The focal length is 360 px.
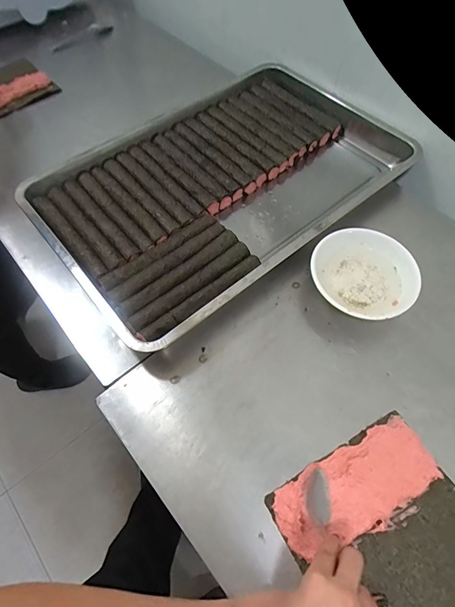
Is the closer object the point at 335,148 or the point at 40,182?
the point at 40,182

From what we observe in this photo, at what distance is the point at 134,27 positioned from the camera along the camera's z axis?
0.889 metres

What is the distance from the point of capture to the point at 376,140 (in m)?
0.731

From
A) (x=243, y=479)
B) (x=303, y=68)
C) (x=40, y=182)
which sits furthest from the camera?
(x=303, y=68)

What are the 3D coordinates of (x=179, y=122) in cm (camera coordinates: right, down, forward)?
(-8.8, -33.4, 67.0)

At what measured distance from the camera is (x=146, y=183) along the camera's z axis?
59.8cm

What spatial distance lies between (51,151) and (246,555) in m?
0.881

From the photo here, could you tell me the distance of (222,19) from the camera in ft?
2.839

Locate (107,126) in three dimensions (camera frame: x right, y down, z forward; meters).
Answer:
(-0.302, -0.443, 0.912)

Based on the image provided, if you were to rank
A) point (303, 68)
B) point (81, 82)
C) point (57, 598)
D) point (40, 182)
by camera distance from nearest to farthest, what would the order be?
point (57, 598) < point (40, 182) < point (303, 68) < point (81, 82)

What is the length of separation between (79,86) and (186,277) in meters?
0.590

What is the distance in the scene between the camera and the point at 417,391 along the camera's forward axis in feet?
1.525

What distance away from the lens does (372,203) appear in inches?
26.24

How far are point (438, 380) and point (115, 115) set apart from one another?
91.5 centimetres

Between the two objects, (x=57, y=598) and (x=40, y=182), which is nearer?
(x=57, y=598)

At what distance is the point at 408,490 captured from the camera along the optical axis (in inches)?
15.70

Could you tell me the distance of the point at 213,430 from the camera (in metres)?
0.437

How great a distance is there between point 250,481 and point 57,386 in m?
1.016

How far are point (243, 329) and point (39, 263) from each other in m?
0.327

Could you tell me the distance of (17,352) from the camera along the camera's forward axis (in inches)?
43.81

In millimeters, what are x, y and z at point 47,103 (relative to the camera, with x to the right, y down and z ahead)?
(-372, -412, 751)

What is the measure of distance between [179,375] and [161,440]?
0.081 metres

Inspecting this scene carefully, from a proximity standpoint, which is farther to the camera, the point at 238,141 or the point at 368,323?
the point at 238,141
